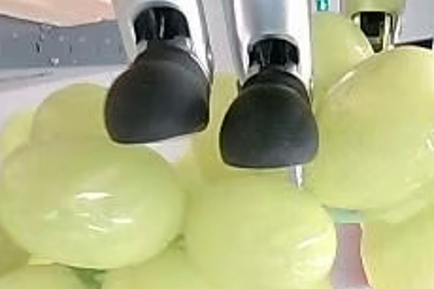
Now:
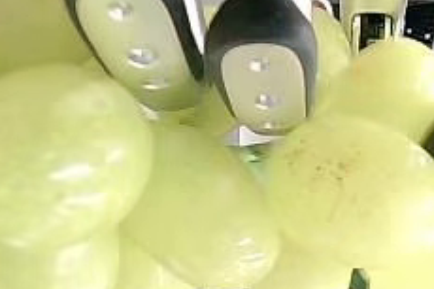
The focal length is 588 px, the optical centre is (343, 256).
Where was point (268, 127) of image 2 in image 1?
moved
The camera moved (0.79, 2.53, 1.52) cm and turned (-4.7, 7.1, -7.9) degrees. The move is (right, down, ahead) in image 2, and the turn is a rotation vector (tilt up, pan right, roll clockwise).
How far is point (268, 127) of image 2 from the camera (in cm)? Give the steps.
Same point in image 1: it moved, so can't triangulate
Estimated depth ≈ 11.1 cm
